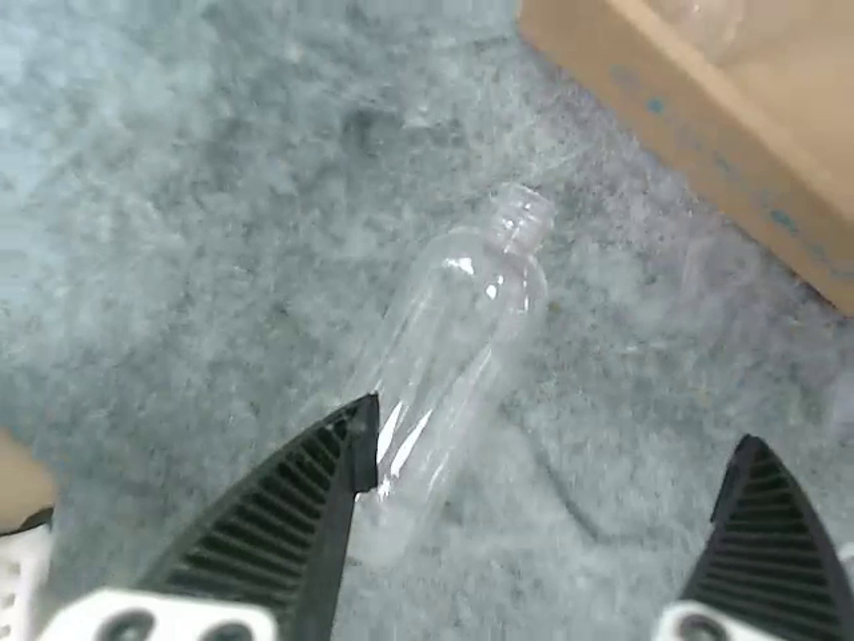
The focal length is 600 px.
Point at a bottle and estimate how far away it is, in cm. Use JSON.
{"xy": [467, 310], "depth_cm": 19.6}
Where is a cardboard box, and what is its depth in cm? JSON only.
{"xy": [757, 130], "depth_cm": 14.7}
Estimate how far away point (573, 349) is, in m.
0.198
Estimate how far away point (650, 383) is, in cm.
19.9
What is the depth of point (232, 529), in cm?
9.1
